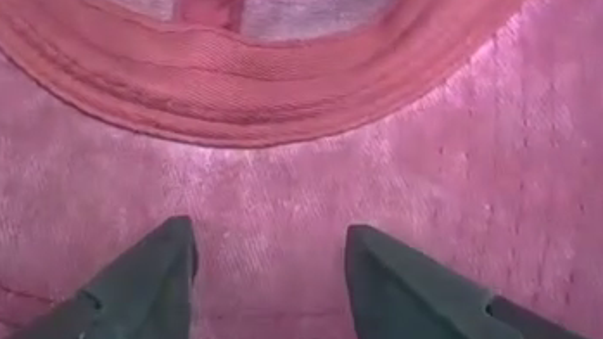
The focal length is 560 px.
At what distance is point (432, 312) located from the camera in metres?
0.08

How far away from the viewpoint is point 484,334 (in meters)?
0.07

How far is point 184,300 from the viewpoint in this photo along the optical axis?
9.3 centimetres

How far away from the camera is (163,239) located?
0.09 metres

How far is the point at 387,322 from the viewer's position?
0.293ft

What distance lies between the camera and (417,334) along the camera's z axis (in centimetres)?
8.0

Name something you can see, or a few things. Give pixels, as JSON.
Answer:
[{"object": "stitched brim", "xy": [270, 161]}]
